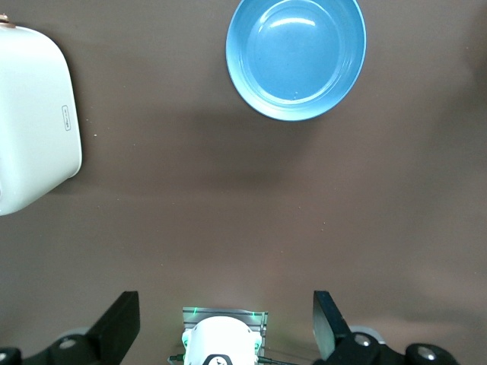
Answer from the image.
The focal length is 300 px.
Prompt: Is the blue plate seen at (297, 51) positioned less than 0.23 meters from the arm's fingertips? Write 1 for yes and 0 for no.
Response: 0

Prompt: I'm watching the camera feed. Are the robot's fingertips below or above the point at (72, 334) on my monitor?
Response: above

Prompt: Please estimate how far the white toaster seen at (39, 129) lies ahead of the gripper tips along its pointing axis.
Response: around 23.3 centimeters

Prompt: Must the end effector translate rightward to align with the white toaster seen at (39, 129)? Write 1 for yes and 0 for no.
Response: 0

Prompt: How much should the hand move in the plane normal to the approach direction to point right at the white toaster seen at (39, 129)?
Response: 26.3 centimeters to the left / 11.7 centimeters up

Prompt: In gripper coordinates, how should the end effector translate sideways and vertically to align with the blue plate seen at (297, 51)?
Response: 8.5 centimeters to the right / 23.7 centimeters up

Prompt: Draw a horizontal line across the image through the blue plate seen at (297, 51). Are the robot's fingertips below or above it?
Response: below

